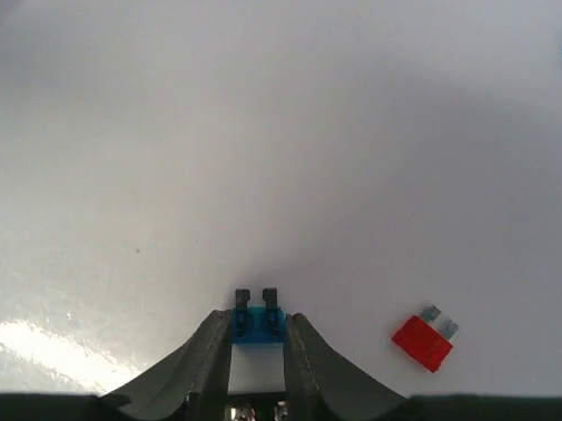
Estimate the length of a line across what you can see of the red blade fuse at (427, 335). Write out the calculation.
Real size ≈ 1.8 cm
Edge pixels: (409, 320), (448, 352)
Apparent size = √((448 - 409)² + (352 - 320)²) = 50 px
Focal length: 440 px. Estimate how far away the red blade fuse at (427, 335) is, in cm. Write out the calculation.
Distance = focal length × real size / apparent size = 440 × 1.8 / 50 = 15.8 cm
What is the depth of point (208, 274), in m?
0.15
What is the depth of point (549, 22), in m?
0.14
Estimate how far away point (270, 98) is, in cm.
14.4
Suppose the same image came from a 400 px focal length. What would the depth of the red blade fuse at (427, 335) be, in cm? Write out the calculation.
Distance = focal length × real size / apparent size = 400 × 1.8 / 50 = 14.4 cm
